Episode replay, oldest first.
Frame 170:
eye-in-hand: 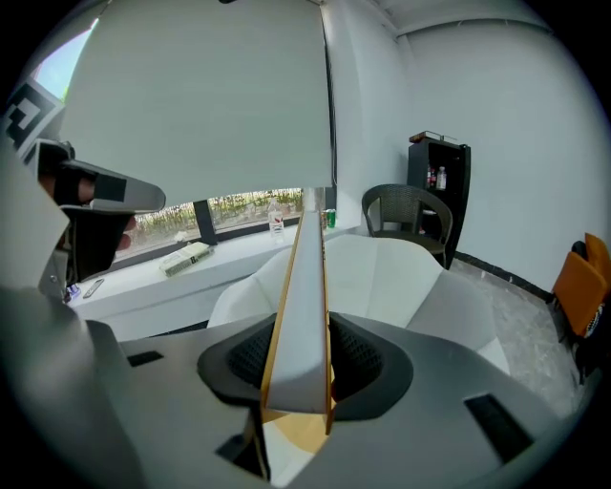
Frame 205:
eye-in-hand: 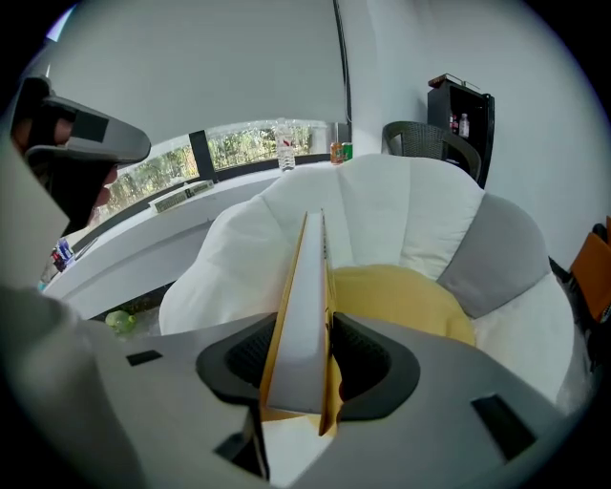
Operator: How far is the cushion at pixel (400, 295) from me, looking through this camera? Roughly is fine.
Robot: ~24 centimetres
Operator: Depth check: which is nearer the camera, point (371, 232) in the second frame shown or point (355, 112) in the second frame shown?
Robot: point (371, 232) in the second frame shown
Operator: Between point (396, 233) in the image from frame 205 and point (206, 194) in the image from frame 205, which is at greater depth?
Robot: point (206, 194) in the image from frame 205
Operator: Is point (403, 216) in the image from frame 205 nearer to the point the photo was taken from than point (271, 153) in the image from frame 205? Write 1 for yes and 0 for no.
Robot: 1
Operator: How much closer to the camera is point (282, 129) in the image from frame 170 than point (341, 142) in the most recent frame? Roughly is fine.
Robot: 20 centimetres
